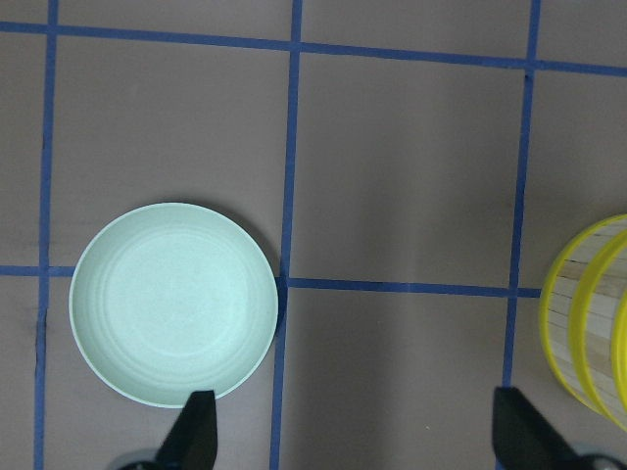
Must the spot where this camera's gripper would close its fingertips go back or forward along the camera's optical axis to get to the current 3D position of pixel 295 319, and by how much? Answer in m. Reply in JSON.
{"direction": "forward", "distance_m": 0.315}

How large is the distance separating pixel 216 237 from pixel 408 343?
0.230m

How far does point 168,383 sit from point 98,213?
0.614ft

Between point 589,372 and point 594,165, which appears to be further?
point 594,165

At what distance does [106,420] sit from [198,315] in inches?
5.76

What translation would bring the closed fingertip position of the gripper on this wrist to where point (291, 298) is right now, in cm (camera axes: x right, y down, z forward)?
(-3.9, 0.9, 31.4)

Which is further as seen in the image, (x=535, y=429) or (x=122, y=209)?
(x=122, y=209)

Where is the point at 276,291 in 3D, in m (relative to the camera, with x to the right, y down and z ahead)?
(-0.040, 0.056, 0.445)

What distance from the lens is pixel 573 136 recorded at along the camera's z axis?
1.580ft

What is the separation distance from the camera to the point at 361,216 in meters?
0.474

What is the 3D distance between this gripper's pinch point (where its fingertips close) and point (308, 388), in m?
0.335

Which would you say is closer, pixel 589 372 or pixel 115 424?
pixel 589 372

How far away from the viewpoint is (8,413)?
465 mm

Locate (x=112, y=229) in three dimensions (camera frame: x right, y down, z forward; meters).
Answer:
(-0.199, -0.004, 0.439)

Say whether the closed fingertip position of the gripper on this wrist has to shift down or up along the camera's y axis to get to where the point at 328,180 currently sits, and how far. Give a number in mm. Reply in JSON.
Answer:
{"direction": "up", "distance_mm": 114}

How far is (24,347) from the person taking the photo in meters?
0.463

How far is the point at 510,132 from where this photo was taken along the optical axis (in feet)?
1.570

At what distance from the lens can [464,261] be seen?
1.576 ft

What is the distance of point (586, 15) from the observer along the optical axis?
18.83 inches

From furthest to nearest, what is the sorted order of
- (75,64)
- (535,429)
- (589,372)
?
1. (75,64)
2. (589,372)
3. (535,429)

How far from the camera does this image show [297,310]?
475mm

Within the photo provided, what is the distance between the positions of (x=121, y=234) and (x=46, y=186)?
0.312 feet

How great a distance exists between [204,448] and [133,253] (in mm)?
365

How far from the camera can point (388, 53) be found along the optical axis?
0.470 meters

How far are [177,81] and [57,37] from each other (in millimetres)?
128

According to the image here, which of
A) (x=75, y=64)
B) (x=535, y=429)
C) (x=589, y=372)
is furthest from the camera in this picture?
(x=75, y=64)

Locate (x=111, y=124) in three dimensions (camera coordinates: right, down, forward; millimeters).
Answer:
(-210, -111, 460)
